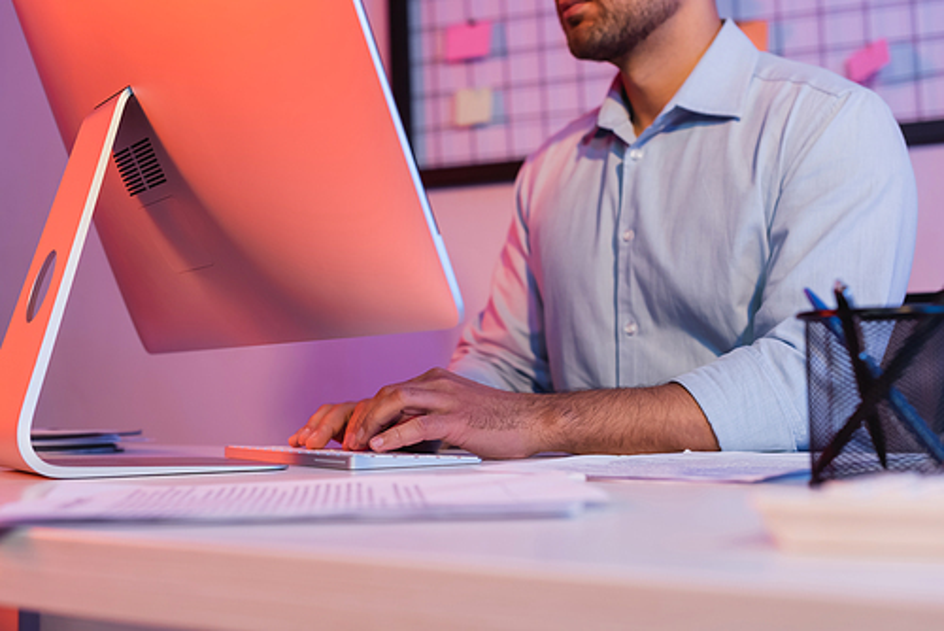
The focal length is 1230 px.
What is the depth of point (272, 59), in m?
0.917
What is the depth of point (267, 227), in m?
1.007
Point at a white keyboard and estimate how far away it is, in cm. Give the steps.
Position in the image: (348, 458)
Opposite edges: (227, 454), (480, 461)
Span in pixels = sqrt((480 - 227)**2 + (461 - 454)**2) = 253 px
Actual span ~ 18.9 cm
Distance = focal length * actual span / span in pixels = 1230 * 18.9 / 253 = 91.9 cm
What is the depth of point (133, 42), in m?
0.980
